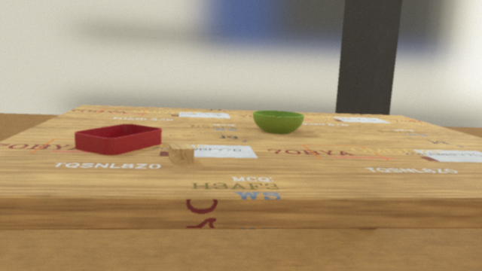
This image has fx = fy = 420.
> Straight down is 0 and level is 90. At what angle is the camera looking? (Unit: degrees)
80
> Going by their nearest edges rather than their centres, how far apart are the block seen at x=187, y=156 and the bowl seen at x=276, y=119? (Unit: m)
0.20
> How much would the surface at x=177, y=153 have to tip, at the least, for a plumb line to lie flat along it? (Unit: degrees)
0
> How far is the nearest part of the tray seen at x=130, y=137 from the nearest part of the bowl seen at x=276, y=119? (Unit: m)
0.17
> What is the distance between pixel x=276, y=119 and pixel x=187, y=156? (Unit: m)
0.23
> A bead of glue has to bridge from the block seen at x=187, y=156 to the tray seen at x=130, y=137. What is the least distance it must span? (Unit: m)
0.06
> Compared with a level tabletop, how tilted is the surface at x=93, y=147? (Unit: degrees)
90
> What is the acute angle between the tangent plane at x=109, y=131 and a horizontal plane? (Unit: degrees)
90
